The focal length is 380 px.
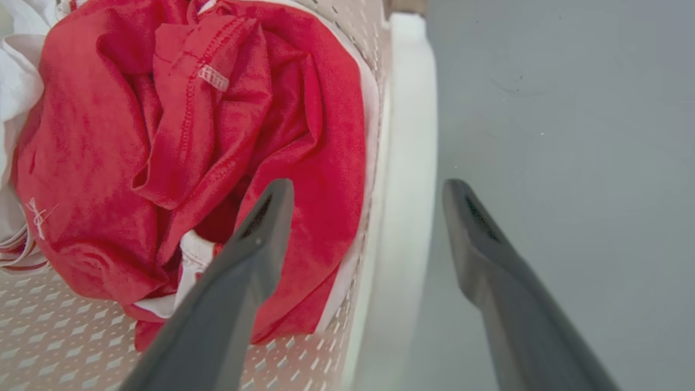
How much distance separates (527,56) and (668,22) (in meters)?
0.090

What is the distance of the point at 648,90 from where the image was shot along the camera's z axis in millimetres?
223

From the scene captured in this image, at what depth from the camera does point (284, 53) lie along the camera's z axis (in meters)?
0.220

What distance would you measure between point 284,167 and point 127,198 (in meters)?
0.096

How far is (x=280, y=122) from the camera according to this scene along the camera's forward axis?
22.2 centimetres

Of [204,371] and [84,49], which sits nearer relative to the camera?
[204,371]

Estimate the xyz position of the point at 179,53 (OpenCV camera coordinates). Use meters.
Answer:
(-0.096, -0.081, 0.210)

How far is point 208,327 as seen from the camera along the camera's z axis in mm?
72

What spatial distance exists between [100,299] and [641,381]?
353 mm

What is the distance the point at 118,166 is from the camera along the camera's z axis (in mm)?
221

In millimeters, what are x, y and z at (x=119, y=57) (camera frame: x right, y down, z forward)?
(-134, -81, 216)

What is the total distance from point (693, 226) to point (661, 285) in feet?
0.142

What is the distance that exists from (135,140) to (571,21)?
11.02 inches

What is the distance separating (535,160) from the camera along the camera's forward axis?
23.9 cm

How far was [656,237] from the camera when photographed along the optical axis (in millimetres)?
230

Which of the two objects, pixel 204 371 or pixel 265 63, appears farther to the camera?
pixel 265 63

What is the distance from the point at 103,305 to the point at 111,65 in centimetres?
15.5

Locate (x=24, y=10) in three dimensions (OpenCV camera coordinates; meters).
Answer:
(-0.220, -0.125, 0.243)

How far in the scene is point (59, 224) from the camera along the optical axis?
228mm

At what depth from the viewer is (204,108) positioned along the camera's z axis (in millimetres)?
210

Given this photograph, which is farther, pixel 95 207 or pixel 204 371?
pixel 95 207
